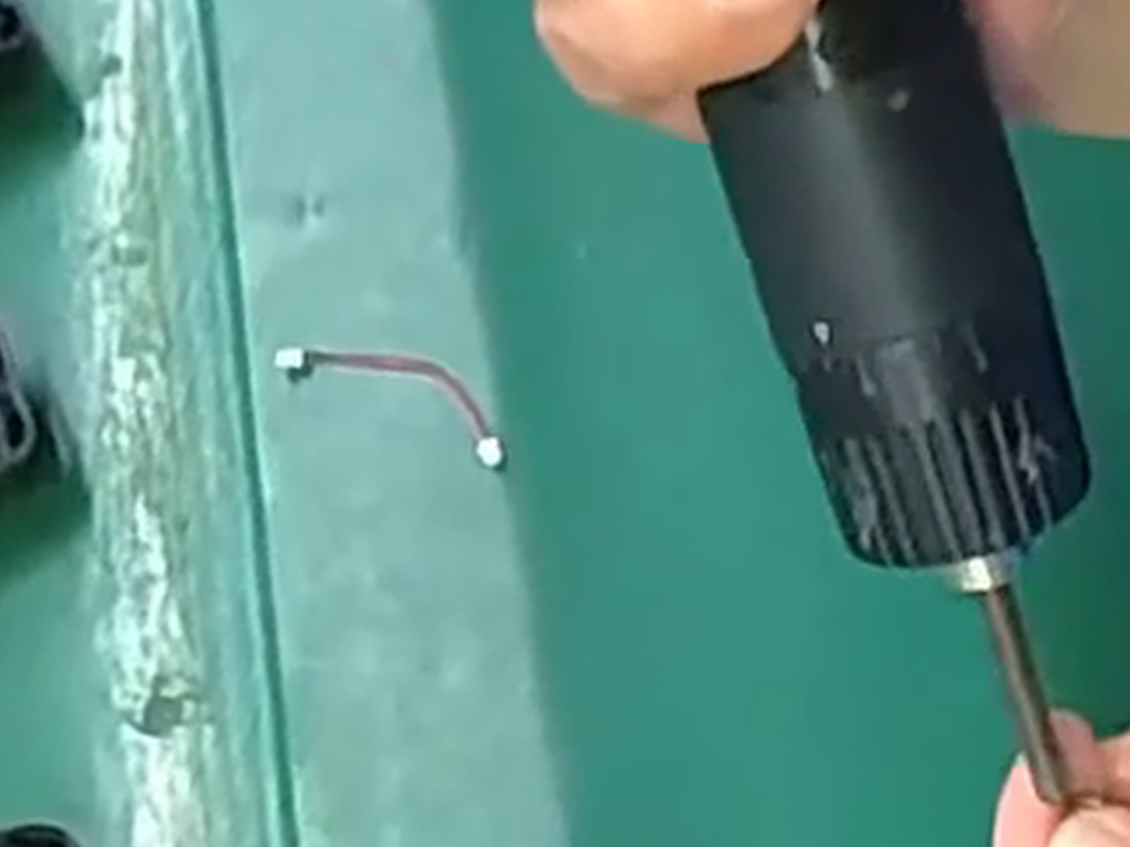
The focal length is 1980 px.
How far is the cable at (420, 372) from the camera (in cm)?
40.3
